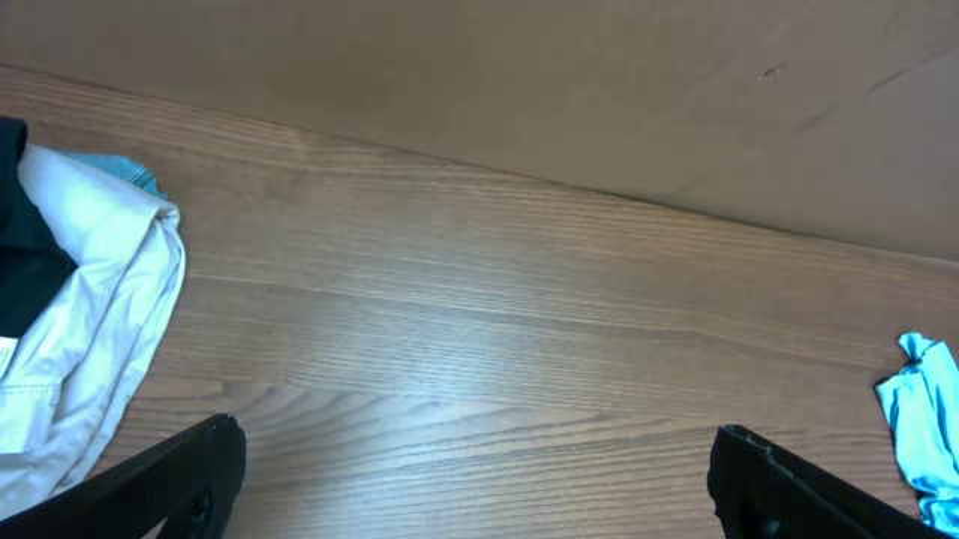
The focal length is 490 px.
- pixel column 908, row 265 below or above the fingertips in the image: above
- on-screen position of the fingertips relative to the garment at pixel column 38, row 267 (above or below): below
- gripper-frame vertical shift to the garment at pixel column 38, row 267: down: 6.3 centimetres
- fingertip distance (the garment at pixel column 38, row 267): 35.9 centimetres
